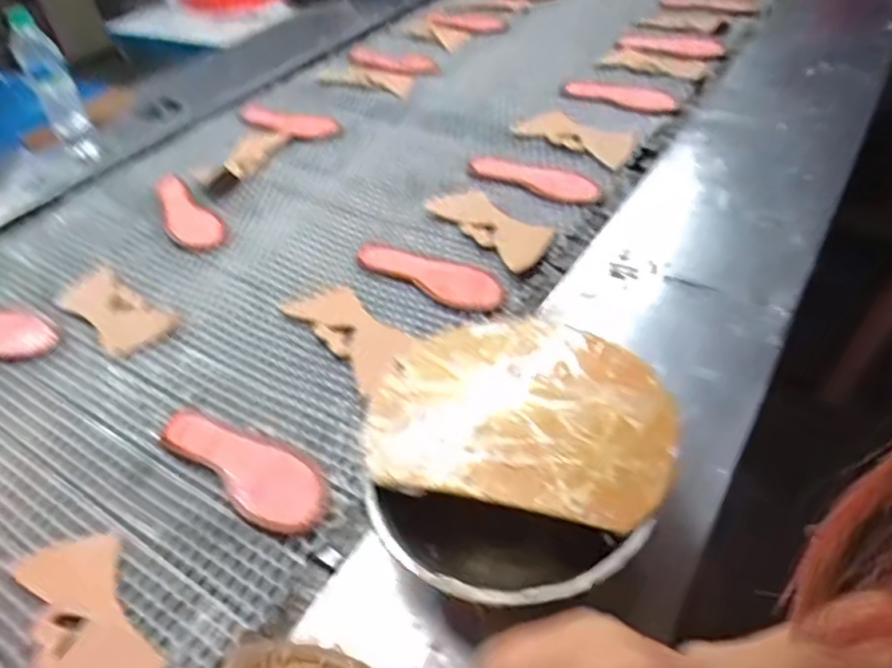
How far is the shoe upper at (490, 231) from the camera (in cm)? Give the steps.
Opposite edges: (430, 198), (542, 257)
Actual span ≈ 17.8 cm
Span in pixels = √((542 − 430)² + (257 − 198)²) = 127 px
Focal length ≈ 640 px
Distance from the camera = focal length × actual span ÷ span in pixels = 640 × 17.8 ÷ 127 = 89.7 cm
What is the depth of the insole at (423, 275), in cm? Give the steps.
Opposite edges: (358, 263), (505, 297)
Actual span ≈ 19.6 cm
Span in pixels = √((505 − 358)² + (297 − 263)²) = 151 px
Distance from the camera = focal length × actual span ÷ span in pixels = 640 × 19.6 ÷ 151 = 83.1 cm
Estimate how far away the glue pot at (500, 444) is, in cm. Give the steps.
Opposite edges: (361, 444), (678, 444)
Actual span ≈ 26.1 cm
Span in pixels = 678 − 361 = 317 px
Distance from the camera = focal length × actual span ÷ span in pixels = 640 × 26.1 ÷ 317 = 52.7 cm
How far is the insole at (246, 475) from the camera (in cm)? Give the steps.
Opposite edges: (162, 431), (327, 513)
Actual span ≈ 18.1 cm
Span in pixels = √((327 − 162)² + (513 − 431)²) = 184 px
Distance from the camera = focal length × actual span ÷ span in pixels = 640 × 18.1 ÷ 184 = 63.0 cm
